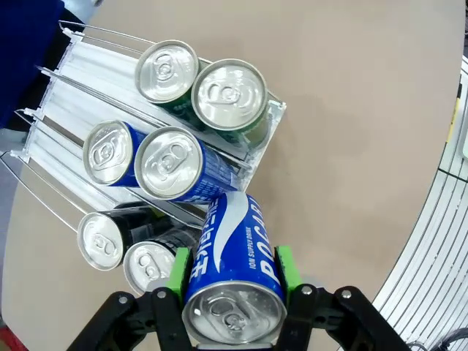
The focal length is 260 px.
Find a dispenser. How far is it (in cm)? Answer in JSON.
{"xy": [66, 69], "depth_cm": 34.9}
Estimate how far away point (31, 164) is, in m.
0.36
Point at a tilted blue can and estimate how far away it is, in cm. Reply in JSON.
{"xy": [234, 249], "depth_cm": 12.6}
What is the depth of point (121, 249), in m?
0.20
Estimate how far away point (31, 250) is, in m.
0.36
